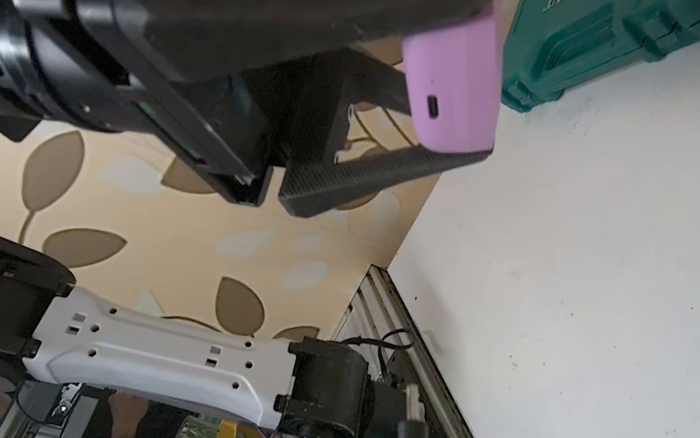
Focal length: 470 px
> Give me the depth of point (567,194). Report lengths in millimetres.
410
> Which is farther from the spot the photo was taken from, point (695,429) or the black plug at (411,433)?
point (695,429)
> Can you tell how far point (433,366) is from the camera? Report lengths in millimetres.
502
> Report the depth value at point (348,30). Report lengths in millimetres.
113
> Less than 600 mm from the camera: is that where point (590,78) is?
Yes.
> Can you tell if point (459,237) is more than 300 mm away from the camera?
Yes.
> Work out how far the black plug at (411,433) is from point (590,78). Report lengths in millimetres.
454
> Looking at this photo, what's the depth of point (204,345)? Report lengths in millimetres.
419
